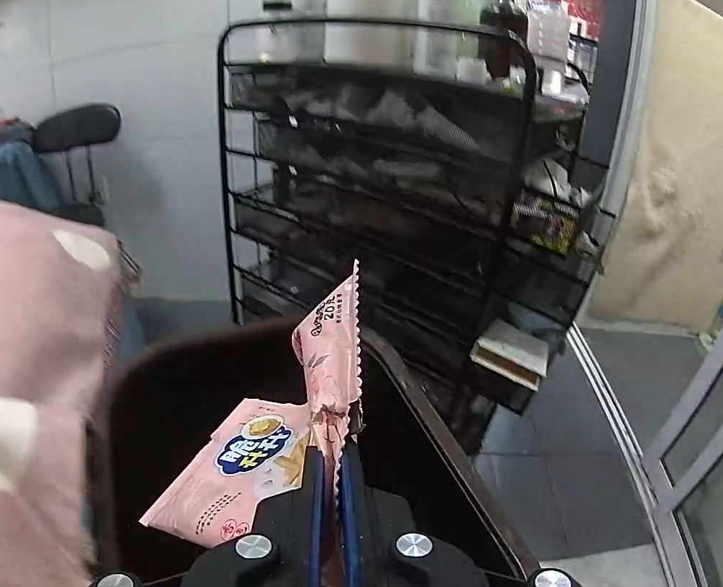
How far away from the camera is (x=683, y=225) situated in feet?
4.23

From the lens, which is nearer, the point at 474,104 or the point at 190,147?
the point at 474,104

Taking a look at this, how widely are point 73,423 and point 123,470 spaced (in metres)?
0.09

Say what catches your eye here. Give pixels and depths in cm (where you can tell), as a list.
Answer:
- pink snack wrapper (251, 462)
- dark brown bin (439, 433): 25.7 cm

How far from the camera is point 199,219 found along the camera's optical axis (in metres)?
1.32

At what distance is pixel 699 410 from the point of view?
2.627ft

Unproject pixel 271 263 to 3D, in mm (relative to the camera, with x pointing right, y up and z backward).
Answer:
(-157, 55, -773)

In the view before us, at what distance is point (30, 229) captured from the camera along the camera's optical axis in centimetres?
33.8

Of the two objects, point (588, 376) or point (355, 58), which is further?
point (588, 376)

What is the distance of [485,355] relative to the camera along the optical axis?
0.51 metres

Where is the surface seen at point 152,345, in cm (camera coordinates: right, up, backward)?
(-15.0, -3.5, -29.4)

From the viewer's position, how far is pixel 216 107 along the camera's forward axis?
1.14 meters

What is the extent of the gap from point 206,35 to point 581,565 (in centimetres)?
160.2

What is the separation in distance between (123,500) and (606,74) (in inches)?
58.81

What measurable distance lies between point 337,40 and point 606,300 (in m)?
1.35

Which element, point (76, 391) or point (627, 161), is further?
point (627, 161)

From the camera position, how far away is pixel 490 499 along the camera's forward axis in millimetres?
219

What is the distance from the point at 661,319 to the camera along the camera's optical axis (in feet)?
4.93
